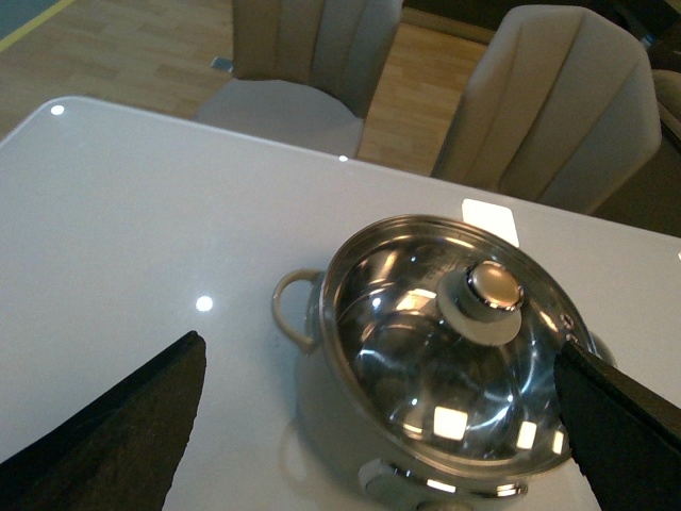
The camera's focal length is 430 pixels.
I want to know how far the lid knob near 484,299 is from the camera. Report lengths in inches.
11.9 in, roughly.

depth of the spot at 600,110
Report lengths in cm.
Its depth is about 101.3 cm.

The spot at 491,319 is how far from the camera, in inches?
12.3 in or so.

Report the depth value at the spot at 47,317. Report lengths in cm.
42.7 cm.

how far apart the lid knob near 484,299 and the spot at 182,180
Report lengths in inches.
18.2 in

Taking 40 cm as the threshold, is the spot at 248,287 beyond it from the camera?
yes

